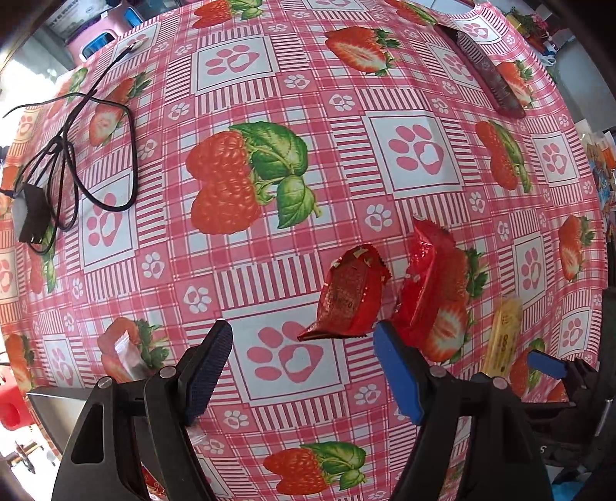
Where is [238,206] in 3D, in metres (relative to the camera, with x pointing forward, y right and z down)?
(0.170, -0.048, -0.042)

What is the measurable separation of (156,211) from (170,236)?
0.026m

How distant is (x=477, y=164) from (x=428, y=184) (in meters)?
0.084

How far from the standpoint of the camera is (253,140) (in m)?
0.173

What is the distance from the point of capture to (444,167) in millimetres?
181

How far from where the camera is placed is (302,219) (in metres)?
0.171

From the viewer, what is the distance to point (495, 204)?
18.5 cm

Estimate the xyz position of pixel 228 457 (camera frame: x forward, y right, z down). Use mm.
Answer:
(161, -72, 187)

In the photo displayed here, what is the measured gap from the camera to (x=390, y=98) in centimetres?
18.1

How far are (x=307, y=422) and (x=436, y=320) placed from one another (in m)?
0.139

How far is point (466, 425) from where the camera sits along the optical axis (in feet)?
0.554

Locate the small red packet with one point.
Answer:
(349, 297)

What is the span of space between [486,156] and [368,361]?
0.827 feet

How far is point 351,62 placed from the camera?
182mm

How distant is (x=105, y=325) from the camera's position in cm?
15.5

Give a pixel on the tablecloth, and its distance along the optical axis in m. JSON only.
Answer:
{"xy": [270, 162], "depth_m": 0.173}
